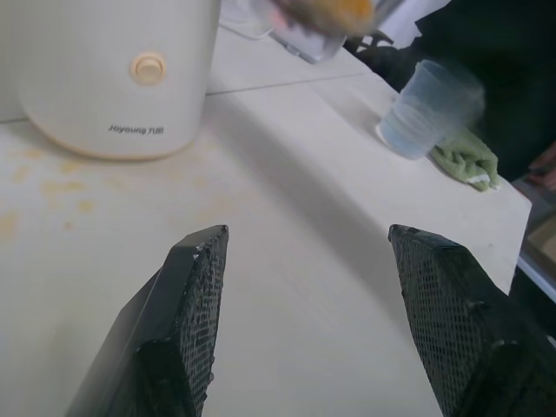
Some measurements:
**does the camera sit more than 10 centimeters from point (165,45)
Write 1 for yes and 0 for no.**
1

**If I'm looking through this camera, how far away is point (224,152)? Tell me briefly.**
Roughly 31 centimeters.

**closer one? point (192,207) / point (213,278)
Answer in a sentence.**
That's point (213,278).

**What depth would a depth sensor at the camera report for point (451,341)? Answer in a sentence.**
That's 7 centimeters.

